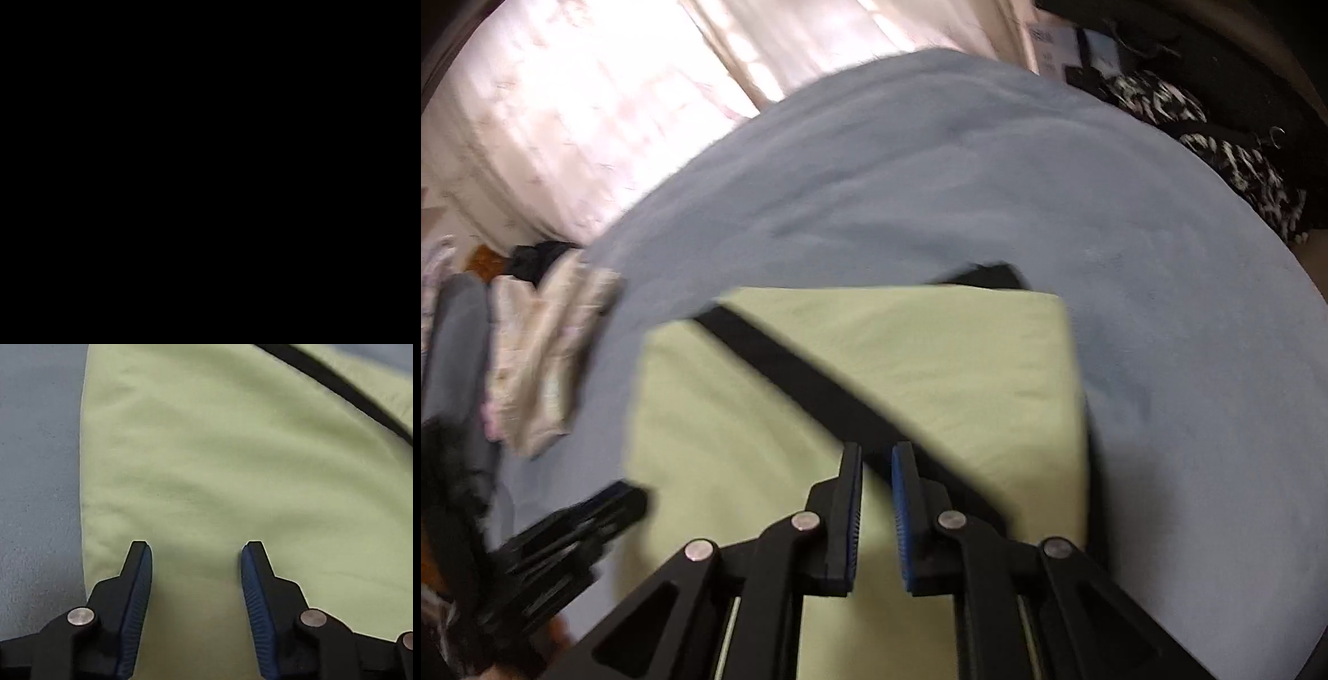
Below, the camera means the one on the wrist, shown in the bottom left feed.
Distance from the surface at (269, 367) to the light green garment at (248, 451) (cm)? approx. 4.7 cm
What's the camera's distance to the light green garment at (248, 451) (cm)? approx. 13.9 cm
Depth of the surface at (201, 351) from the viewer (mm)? approx. 149 mm
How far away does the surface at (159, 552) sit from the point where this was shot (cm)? approx. 11.7 cm
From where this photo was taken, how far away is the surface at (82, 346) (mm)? approx. 205 mm
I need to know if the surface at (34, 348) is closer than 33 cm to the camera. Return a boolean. true
